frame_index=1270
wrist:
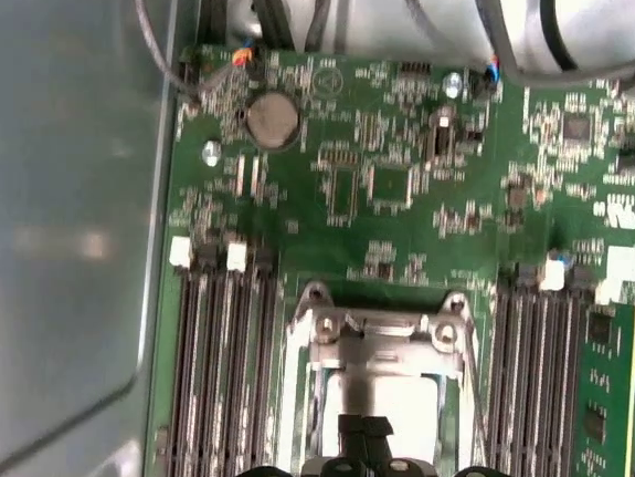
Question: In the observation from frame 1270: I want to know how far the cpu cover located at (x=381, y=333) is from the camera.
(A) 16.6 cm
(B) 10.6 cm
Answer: A

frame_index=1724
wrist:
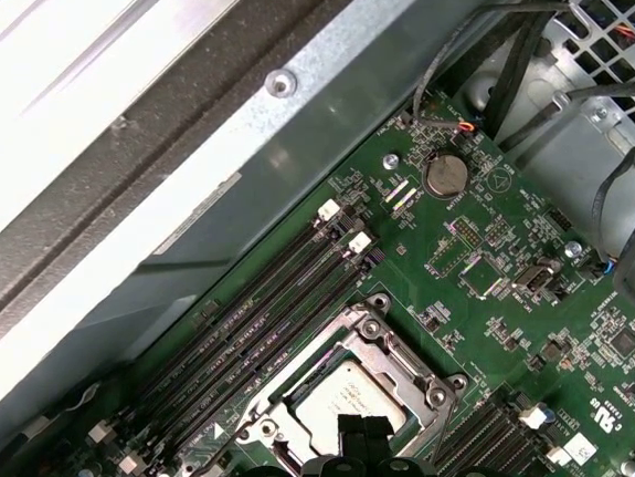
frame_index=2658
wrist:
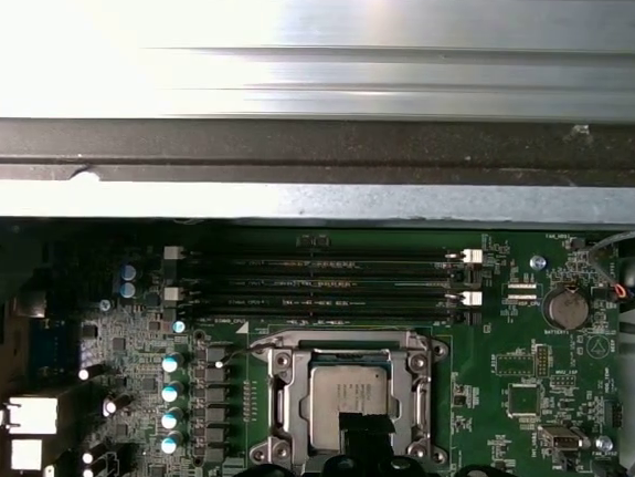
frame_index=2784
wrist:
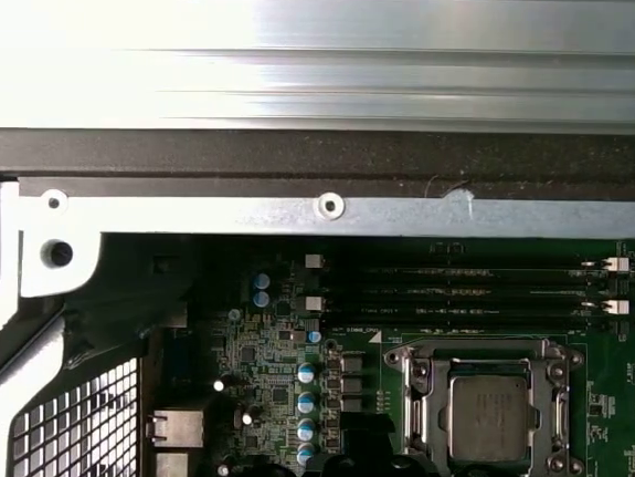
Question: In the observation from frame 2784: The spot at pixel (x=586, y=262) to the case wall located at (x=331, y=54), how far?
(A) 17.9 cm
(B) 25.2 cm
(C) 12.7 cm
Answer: A

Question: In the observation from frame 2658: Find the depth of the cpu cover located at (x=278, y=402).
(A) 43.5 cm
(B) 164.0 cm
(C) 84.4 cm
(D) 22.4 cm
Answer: D

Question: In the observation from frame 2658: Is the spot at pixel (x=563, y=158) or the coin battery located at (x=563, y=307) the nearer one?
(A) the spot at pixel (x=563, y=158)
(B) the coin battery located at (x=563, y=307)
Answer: A

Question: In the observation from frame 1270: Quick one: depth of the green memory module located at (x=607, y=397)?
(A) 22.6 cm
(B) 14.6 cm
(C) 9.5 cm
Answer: B

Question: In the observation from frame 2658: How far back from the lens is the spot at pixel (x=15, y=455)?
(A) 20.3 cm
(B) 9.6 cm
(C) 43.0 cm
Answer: A

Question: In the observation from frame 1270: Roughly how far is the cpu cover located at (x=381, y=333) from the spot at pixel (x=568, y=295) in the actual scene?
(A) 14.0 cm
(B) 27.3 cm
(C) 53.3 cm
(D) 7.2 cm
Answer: D

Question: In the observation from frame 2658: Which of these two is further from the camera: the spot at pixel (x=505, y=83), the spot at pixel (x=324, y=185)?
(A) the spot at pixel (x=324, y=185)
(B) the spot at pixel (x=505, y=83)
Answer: B

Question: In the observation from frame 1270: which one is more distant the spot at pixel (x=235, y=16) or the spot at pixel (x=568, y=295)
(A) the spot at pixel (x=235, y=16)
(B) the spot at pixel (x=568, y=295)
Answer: A

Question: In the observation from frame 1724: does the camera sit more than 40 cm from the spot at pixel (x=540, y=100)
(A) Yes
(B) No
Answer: B

